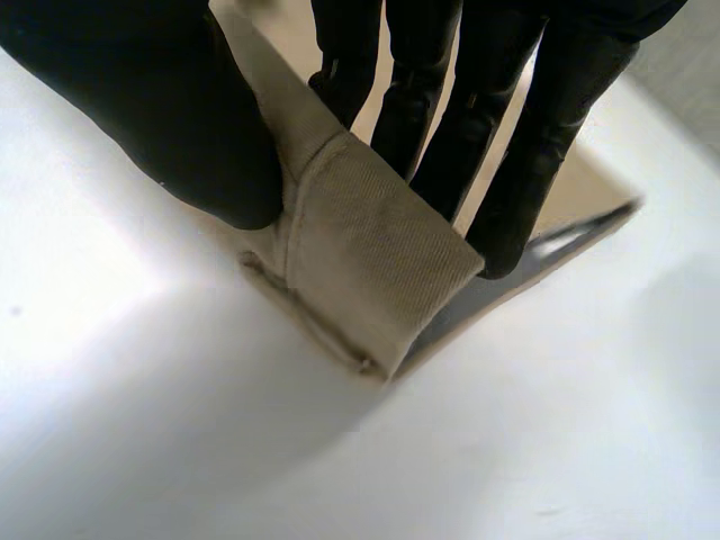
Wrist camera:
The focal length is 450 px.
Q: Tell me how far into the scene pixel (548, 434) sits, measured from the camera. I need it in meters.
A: About 0.217 m
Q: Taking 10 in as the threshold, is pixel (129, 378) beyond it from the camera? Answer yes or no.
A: No
